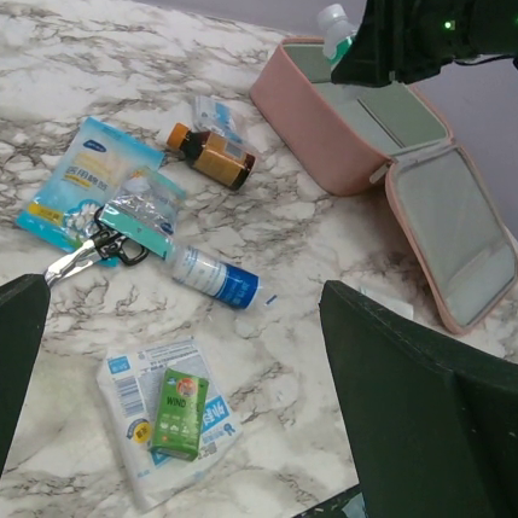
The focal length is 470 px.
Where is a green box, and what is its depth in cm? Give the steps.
Position in the image: (184, 391)
Endpoints: (173, 455), (187, 374)
Size in pixels = √((187 - 173)² + (455 - 374)²) = 82 px
Real size ≈ 5.8 cm
Depth = focal length · real size / size in pixels = 470 · 5.8 / 82 = 33.2 cm
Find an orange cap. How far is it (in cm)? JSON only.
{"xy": [180, 131], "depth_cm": 52.6}
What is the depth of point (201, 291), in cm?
44.9
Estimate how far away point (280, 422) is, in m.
0.408
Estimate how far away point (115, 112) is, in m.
0.557
